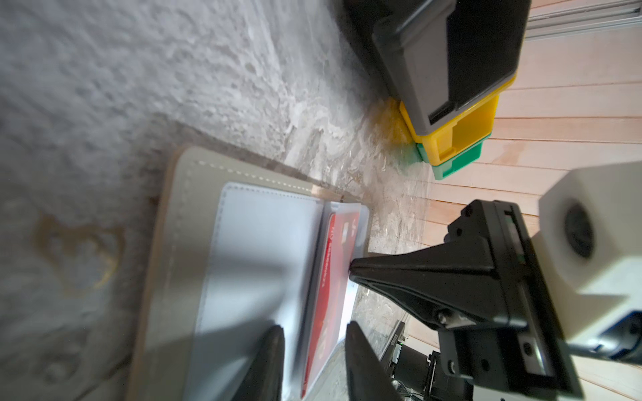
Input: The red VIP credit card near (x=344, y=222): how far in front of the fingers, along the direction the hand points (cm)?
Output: Approx. 5.0 centimeters
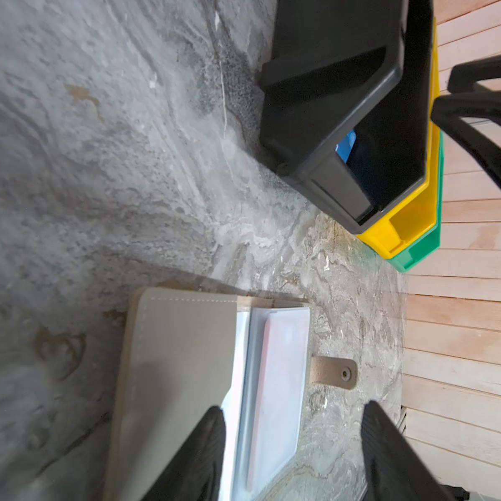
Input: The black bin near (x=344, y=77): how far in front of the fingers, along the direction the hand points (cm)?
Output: Approx. 9.7 centimeters
